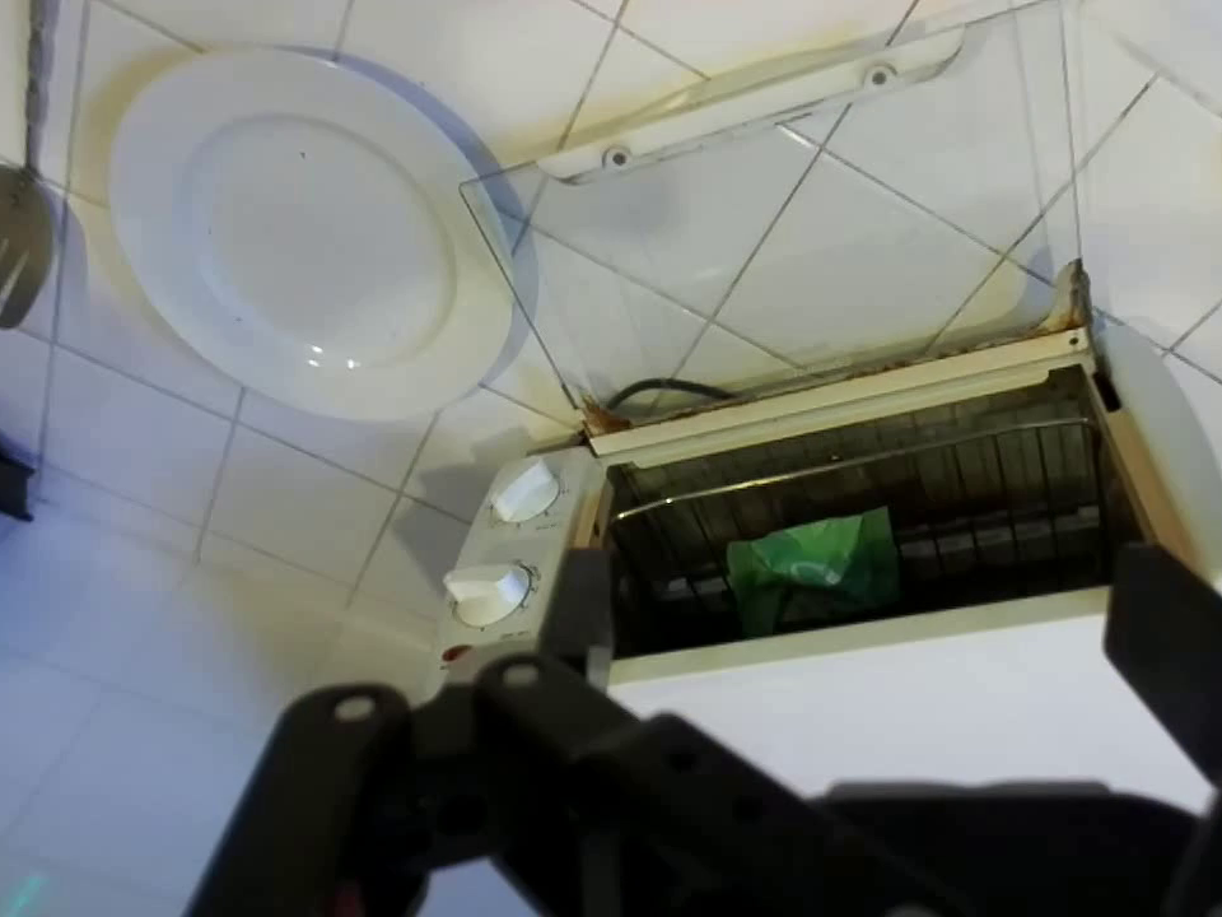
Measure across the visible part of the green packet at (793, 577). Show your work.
Actual size ~ 9.3 cm
Edges: (732, 592), (897, 553)
Apparent size = sqrt((897 - 732)**2 + (592 - 553)**2) = 170 px
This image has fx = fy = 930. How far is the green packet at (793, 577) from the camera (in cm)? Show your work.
Depth = focal length * actual size / apparent size = 930 * 9.3 / 170 = 50.9 cm
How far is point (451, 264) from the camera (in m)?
0.495
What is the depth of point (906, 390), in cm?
48.9
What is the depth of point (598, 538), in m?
0.484
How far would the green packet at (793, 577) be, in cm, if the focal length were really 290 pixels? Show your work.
Depth = focal length * actual size / apparent size = 290 * 9.3 / 170 = 15.9 cm
